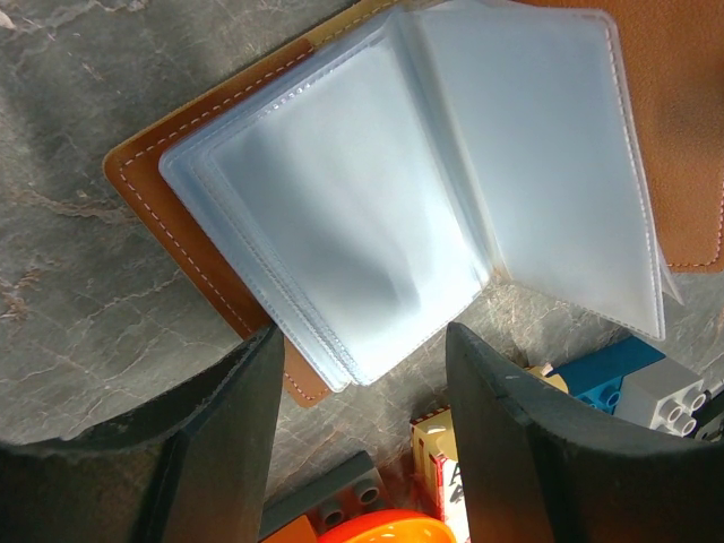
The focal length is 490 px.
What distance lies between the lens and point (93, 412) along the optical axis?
14.0 cm

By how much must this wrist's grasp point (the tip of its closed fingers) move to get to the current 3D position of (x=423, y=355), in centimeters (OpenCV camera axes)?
(2.4, 1.4, 4.1)

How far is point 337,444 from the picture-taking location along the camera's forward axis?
0.625 feet

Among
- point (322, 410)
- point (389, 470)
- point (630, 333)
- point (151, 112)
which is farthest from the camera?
point (630, 333)

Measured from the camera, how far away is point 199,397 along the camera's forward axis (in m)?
0.089

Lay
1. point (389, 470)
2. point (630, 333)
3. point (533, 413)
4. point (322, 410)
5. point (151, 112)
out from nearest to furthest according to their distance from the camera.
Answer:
point (533, 413)
point (151, 112)
point (322, 410)
point (389, 470)
point (630, 333)

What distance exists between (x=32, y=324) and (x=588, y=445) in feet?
0.418

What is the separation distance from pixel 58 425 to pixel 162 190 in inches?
2.95

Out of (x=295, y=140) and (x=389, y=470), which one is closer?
(x=295, y=140)

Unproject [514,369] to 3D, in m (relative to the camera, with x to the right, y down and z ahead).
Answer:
(0.033, 0.021, 0.104)

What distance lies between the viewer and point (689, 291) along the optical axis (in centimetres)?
26.1

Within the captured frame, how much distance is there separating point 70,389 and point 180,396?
64 mm

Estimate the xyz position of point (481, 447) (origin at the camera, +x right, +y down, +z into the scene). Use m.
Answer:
(0.025, 0.037, 0.101)

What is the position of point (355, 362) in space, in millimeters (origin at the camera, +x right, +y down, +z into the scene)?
(-2, 29, 155)

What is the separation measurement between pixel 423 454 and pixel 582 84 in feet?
0.499

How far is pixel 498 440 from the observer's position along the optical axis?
0.088 meters

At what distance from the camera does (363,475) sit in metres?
0.192

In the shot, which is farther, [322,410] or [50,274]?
[322,410]

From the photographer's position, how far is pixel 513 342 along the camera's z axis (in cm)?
21.1

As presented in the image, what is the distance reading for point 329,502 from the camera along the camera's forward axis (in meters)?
0.189

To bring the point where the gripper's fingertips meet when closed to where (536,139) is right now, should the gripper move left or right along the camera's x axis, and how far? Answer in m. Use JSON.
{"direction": "right", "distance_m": 0.044}

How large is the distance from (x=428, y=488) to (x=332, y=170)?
147mm

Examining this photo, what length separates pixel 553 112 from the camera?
11.4 cm

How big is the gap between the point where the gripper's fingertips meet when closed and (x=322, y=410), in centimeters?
4.6

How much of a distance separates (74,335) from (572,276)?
139 millimetres

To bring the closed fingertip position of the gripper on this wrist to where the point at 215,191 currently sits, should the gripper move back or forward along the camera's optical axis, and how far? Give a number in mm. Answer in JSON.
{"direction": "back", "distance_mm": 29}
